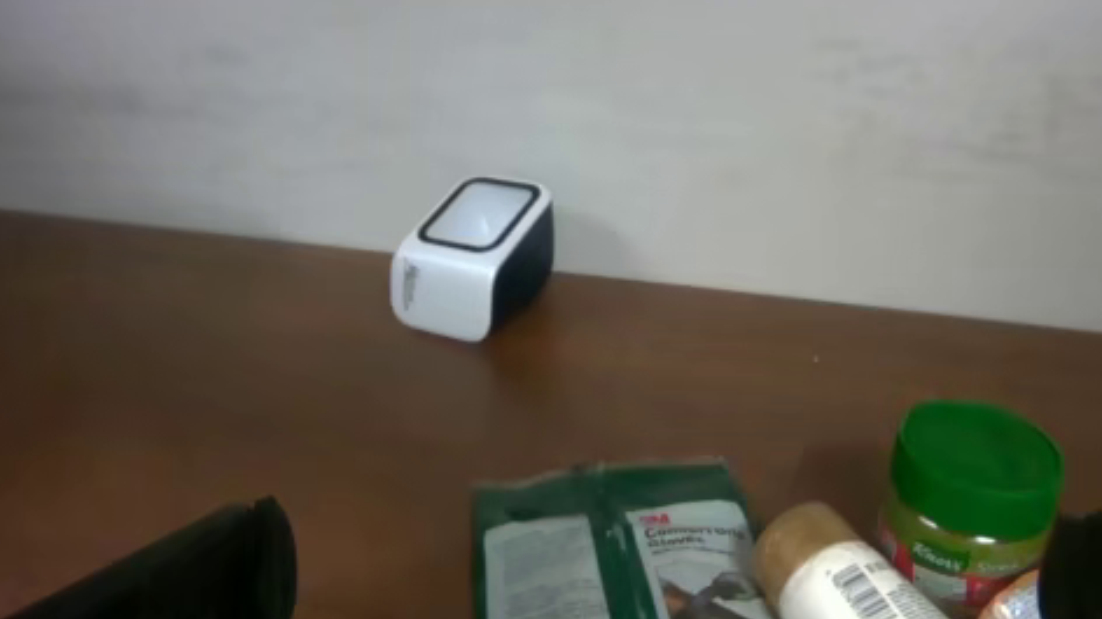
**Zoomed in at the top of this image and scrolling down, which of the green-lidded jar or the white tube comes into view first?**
the green-lidded jar

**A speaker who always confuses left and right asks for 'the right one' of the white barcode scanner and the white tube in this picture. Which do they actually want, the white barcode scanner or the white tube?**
the white barcode scanner

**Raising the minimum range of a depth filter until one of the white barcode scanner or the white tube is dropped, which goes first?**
the white tube

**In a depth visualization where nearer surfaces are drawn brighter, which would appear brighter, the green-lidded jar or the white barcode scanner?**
the green-lidded jar

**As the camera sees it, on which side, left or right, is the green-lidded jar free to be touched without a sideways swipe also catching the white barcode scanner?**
right

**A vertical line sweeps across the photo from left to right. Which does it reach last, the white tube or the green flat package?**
the white tube

